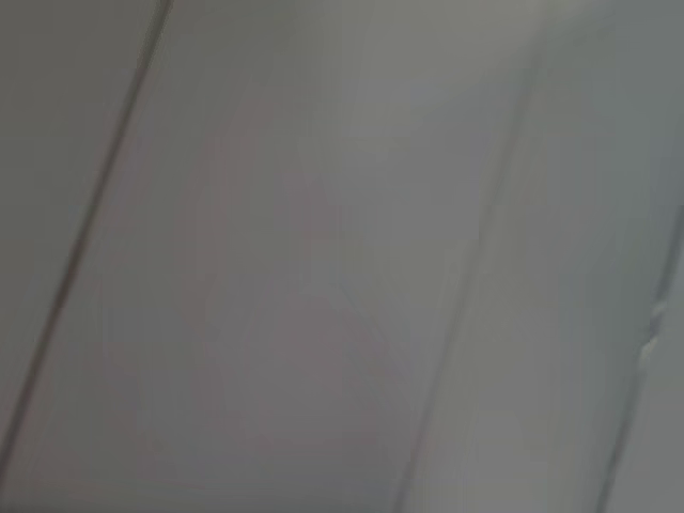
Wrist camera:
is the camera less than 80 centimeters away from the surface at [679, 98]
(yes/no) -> yes
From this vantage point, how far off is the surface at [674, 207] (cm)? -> approx. 55.6 centimeters
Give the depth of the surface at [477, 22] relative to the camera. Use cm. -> approx. 42.7 centimeters
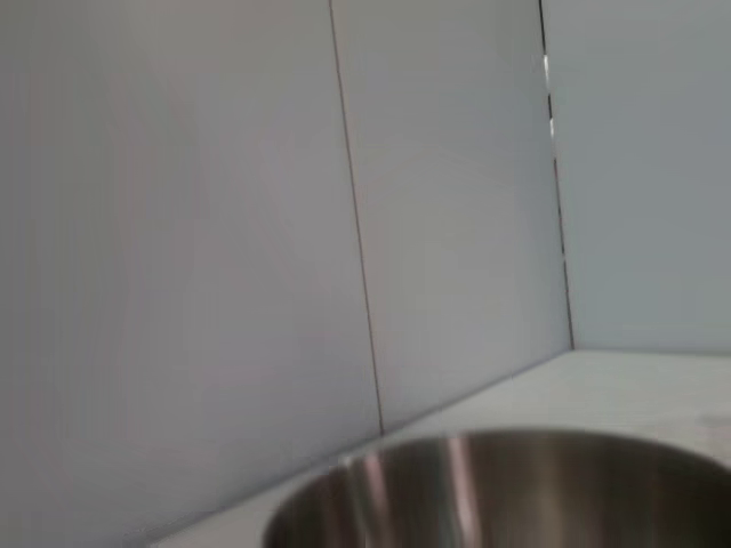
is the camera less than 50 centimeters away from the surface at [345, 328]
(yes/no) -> no
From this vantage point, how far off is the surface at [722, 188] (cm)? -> approx. 80.4 centimeters
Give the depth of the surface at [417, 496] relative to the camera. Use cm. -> approx. 38.5 centimeters
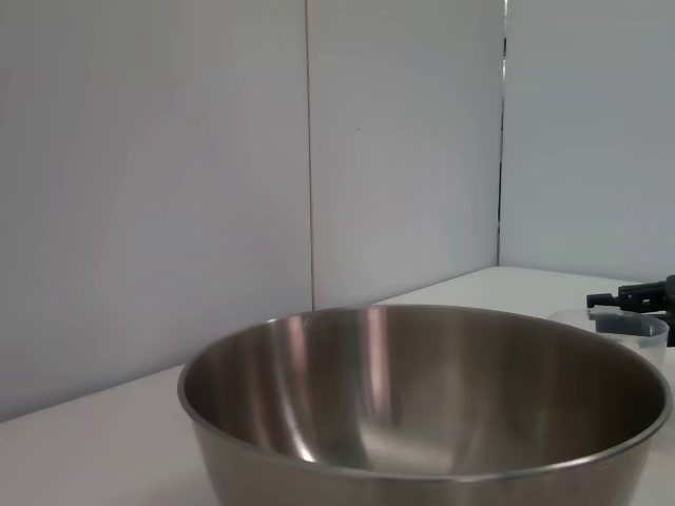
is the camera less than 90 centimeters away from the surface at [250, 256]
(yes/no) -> yes
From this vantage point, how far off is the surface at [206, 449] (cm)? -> approx. 24.3 centimeters
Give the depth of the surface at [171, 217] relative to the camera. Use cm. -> approx. 55.6 centimeters
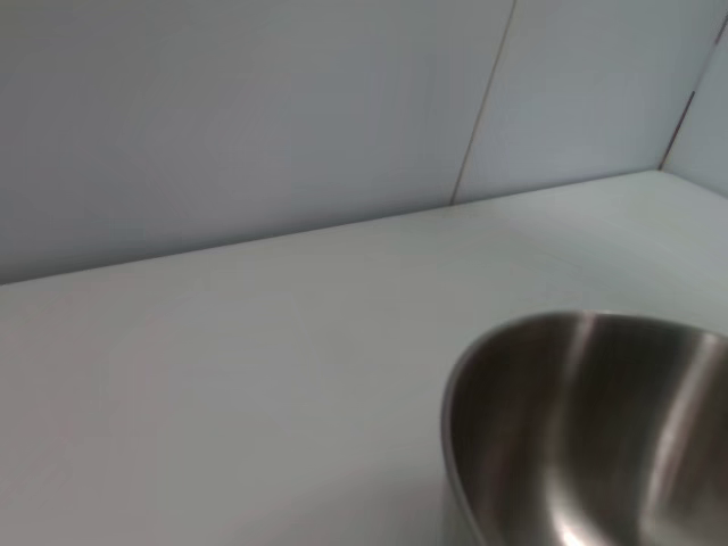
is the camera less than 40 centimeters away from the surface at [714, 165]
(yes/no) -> no
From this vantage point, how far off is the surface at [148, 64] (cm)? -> approx. 37.5 centimeters
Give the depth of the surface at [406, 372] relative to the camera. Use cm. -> approx. 38.3 centimeters
